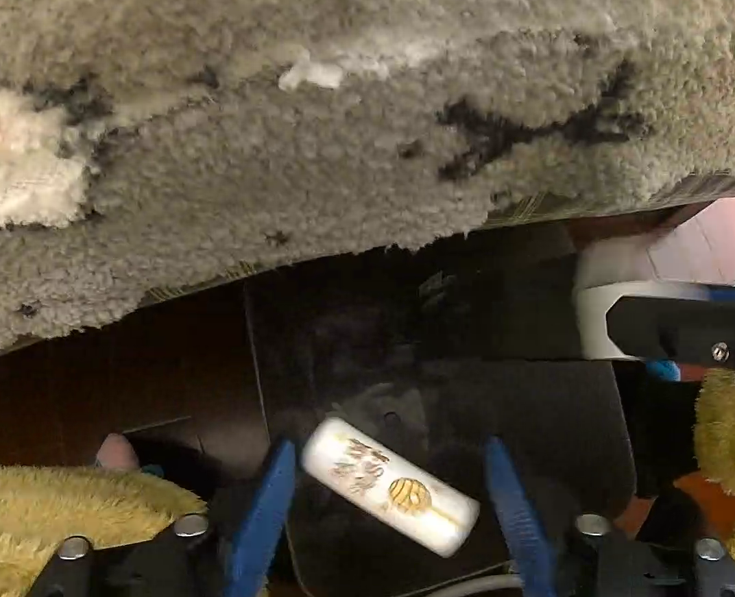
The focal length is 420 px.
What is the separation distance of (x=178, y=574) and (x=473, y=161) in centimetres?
14.8

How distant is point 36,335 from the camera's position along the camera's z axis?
0.130 metres

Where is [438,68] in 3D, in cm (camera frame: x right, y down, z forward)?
(1.7, -6.0, 9.8)

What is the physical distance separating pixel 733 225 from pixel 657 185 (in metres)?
0.711

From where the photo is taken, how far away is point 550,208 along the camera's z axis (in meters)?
0.188

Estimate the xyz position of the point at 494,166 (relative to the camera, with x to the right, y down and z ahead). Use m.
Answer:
(0.047, -0.051, 0.149)

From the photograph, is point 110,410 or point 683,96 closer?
point 683,96

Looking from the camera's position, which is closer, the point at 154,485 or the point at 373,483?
the point at 373,483

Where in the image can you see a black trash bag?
[449,390]

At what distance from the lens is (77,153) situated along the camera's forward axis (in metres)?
0.082

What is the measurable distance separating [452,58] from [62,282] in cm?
13.8

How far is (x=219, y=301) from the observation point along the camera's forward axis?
0.427 meters

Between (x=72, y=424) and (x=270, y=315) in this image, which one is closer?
(x=270, y=315)

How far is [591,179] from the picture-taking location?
6.24 inches

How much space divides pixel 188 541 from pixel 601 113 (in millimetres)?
174

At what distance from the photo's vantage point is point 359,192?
0.143 metres

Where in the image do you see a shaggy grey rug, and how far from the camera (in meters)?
[326,102], 0.099 meters

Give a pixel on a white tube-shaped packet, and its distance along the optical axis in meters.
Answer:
(391, 489), 0.105 meters

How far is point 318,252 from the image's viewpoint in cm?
17.2

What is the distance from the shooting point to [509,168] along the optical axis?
6.01 inches
